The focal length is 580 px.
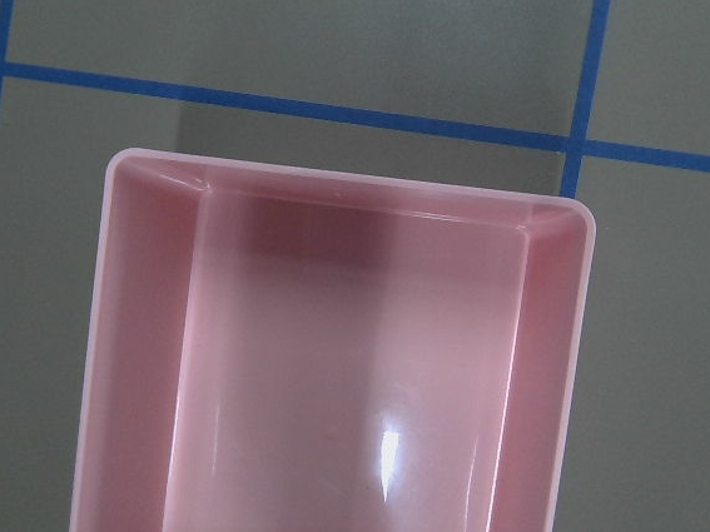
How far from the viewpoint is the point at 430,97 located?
38.3 centimetres

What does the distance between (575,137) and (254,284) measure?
0.234m

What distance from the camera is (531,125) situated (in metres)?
0.377

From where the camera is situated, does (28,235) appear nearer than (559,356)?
No

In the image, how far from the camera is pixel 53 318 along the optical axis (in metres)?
0.417

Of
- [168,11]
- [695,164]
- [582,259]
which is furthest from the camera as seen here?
[168,11]

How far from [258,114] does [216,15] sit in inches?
2.91

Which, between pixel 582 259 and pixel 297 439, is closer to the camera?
pixel 582 259

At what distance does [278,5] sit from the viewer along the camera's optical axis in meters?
0.392

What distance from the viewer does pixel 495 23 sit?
0.377 m

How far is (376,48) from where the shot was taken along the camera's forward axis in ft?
1.266

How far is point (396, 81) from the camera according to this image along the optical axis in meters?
0.385

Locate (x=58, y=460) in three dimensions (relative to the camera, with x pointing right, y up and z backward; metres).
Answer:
(-0.215, -0.141, -0.421)

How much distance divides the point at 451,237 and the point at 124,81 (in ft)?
0.824

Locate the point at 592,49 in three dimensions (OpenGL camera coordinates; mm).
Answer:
(153, 139, -371)

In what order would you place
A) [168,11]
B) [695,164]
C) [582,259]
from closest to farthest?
[582,259]
[695,164]
[168,11]

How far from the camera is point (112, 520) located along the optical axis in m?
0.344

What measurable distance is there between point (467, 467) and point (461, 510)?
0.029 meters

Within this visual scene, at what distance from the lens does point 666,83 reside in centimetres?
36.7

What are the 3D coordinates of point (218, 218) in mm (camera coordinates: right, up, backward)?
(-94, 33, -399)

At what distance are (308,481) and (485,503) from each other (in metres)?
0.120

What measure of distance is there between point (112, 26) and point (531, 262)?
329 mm

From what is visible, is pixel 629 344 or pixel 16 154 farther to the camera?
pixel 16 154
